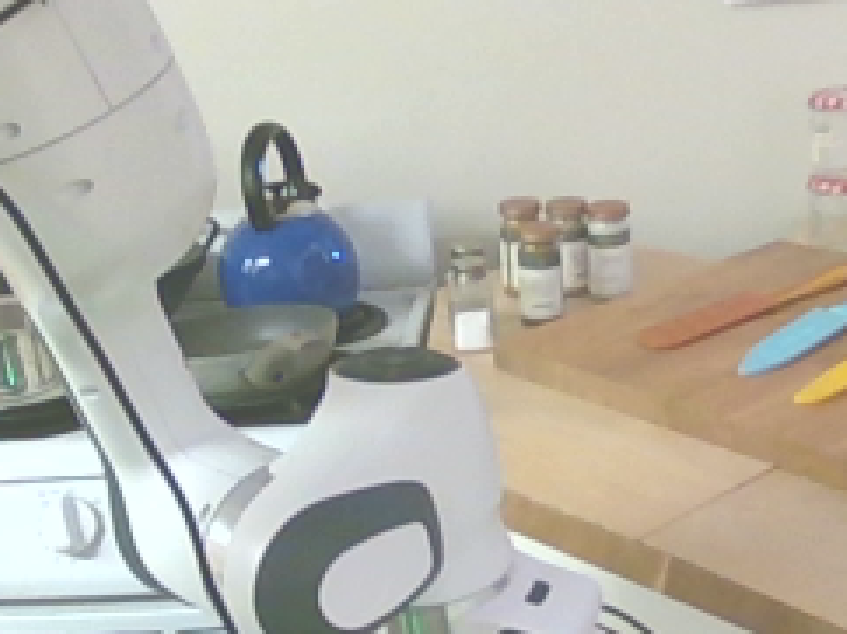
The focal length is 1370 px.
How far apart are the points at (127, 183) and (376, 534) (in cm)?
21.7
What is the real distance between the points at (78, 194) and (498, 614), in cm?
33.5
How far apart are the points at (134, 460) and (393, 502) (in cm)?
14.6
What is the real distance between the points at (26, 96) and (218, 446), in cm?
26.1
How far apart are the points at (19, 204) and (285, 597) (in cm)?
22.5
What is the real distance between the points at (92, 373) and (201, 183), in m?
0.155
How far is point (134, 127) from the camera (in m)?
0.537
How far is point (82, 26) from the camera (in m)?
0.515
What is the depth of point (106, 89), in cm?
52.6
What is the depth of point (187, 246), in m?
0.586
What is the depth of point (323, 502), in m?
0.666
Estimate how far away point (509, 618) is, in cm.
74.9
